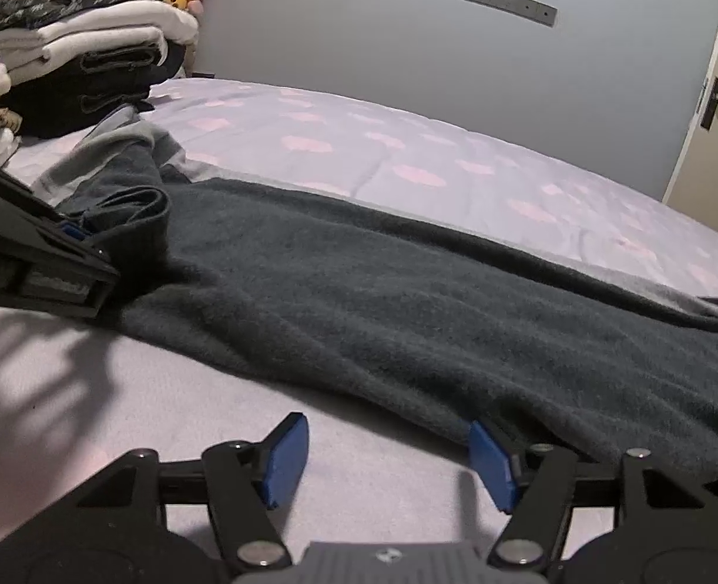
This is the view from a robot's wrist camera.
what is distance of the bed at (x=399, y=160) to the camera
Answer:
Roughly 0.555 meters.
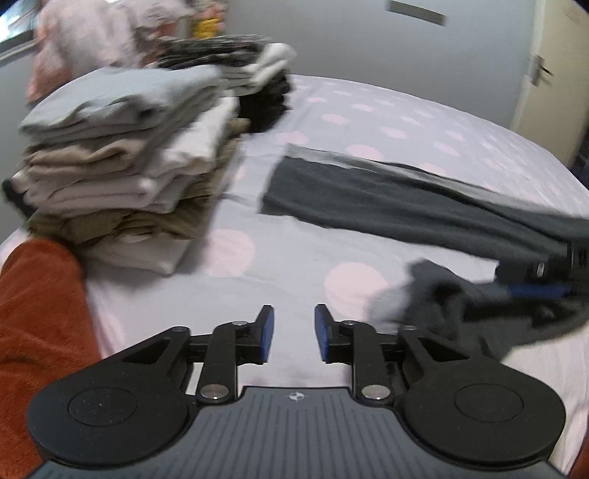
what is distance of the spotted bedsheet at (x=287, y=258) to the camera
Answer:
Roughly 0.299 meters.
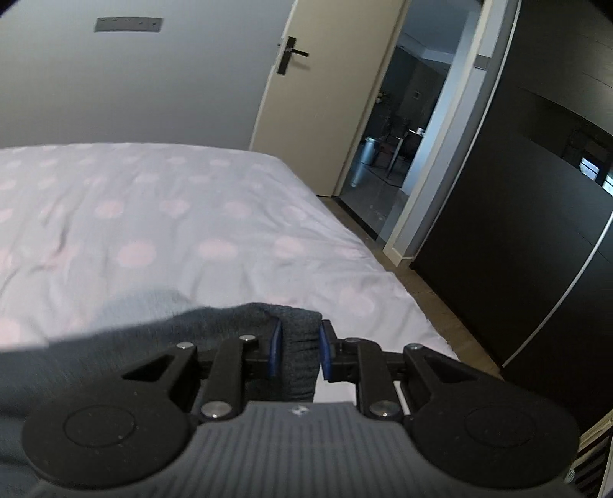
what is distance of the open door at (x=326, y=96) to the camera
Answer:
Roughly 1.569 meters.
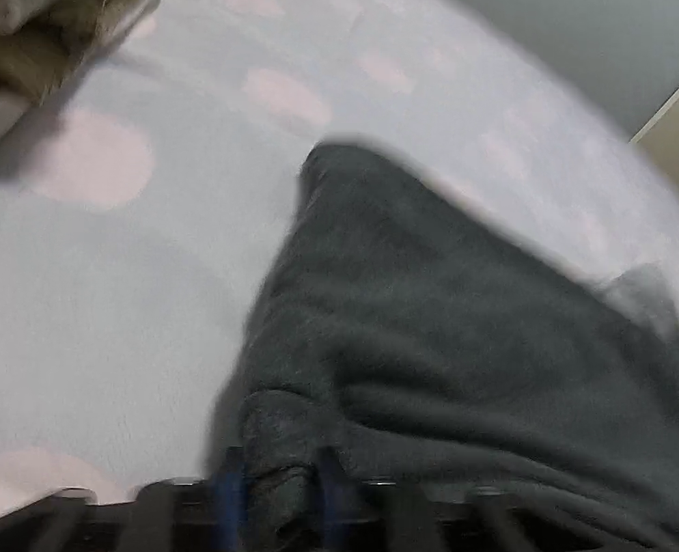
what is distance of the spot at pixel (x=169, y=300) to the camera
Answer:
Roughly 0.199 meters.
